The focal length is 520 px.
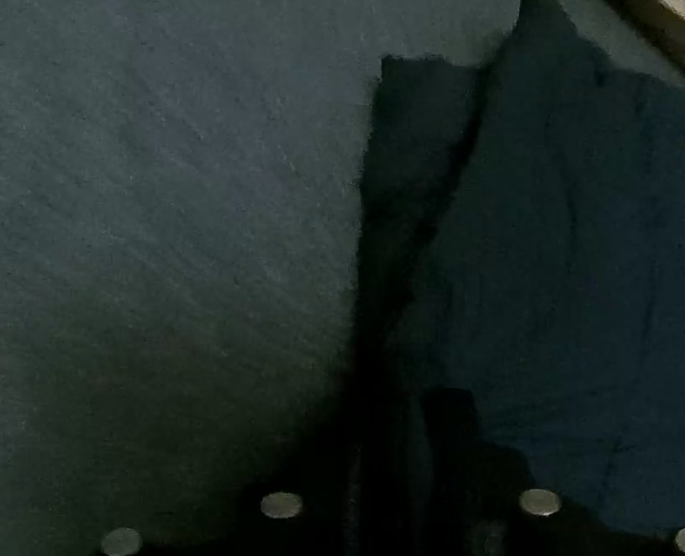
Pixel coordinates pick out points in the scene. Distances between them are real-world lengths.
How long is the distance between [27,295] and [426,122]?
155 millimetres

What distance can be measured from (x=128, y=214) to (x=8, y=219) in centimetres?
3.8

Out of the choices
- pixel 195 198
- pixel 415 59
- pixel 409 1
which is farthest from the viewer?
pixel 409 1

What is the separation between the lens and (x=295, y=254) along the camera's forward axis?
159 mm

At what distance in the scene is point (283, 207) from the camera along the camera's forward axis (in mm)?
165

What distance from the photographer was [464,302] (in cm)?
15.7

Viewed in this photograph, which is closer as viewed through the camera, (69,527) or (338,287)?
(69,527)

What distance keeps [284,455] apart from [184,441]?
0.087 ft

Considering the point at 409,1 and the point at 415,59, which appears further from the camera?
the point at 409,1

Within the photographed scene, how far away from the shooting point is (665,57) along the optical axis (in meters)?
0.45

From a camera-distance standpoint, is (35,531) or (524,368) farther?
(524,368)

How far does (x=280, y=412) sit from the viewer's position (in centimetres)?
13.5

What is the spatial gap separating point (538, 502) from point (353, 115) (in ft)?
0.52

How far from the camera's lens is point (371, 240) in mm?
169

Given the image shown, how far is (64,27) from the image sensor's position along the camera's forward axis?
0.16 m

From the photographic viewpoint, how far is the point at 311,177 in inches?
6.87

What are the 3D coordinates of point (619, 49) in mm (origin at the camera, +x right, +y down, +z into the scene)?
(240, -203, 378)

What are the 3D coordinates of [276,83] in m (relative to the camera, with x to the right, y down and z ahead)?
(-0.027, -0.074, 0.189)

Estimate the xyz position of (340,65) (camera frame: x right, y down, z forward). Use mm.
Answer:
(-2, -90, 208)

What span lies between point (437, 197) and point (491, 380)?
0.222ft

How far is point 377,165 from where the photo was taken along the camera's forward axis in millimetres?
185

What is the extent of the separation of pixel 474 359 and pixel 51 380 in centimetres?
12.0

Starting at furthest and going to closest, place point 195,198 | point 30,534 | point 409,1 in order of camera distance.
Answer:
point 409,1 → point 195,198 → point 30,534
